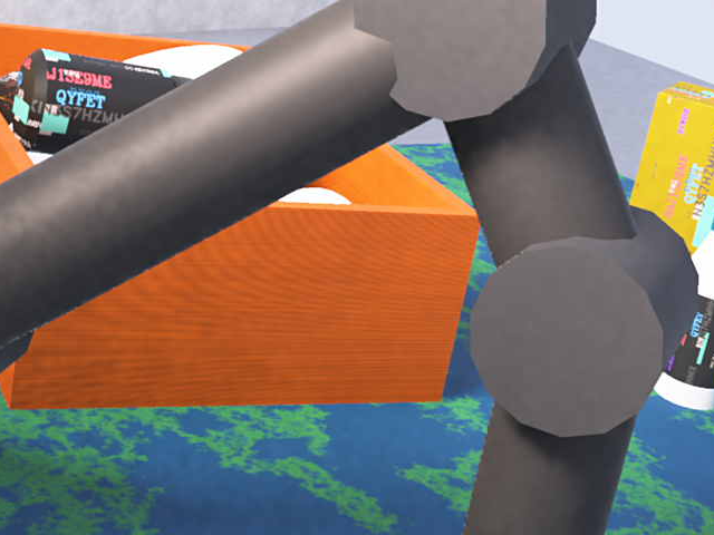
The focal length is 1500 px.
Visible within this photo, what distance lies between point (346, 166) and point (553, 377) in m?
0.458

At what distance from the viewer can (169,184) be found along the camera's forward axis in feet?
1.863

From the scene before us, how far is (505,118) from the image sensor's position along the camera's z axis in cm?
56.3

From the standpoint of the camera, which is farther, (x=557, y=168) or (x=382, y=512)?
(x=382, y=512)

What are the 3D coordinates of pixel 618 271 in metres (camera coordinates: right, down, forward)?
(0.096, 0.001, 0.548)

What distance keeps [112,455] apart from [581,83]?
0.329 metres

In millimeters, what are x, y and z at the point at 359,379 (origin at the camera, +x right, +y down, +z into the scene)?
(2, 65, 873)

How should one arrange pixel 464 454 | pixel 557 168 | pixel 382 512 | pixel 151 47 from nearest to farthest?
pixel 557 168, pixel 382 512, pixel 464 454, pixel 151 47

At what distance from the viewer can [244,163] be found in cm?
56.7

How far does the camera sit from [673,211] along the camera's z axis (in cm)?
103.9

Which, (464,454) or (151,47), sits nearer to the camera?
(464,454)

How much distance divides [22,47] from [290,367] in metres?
0.388

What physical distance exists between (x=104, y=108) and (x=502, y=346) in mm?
413

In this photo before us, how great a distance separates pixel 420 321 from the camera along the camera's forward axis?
2.870 feet

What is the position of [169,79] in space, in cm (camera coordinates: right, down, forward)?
(-11.7, -11.7, 93.4)

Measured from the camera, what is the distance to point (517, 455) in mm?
598

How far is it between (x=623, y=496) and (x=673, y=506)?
0.028 meters

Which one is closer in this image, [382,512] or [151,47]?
[382,512]

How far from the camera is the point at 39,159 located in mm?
990

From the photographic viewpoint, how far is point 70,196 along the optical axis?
0.571 metres

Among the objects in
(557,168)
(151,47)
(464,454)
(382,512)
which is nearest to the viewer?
(557,168)

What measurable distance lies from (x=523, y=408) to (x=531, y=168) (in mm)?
92

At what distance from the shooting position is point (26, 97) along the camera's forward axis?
0.910 meters
